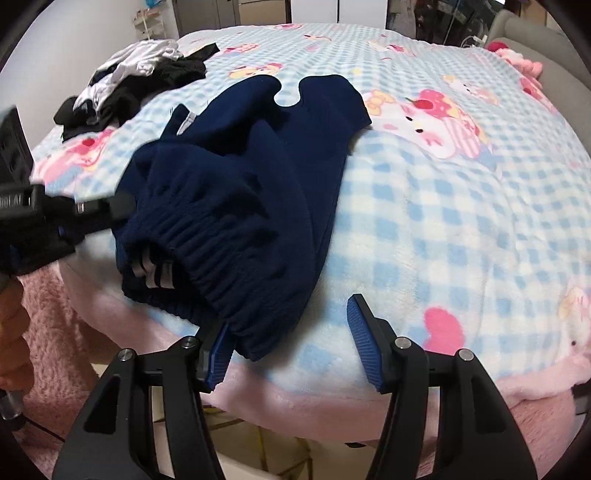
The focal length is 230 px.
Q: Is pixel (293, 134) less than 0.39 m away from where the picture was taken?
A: yes
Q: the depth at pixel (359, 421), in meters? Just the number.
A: 0.092
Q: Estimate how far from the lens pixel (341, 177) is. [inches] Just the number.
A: 6.2
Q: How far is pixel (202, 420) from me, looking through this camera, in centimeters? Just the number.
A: 4.3
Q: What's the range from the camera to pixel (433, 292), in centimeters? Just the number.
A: 11.3
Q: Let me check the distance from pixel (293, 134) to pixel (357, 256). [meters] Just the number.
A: 0.118
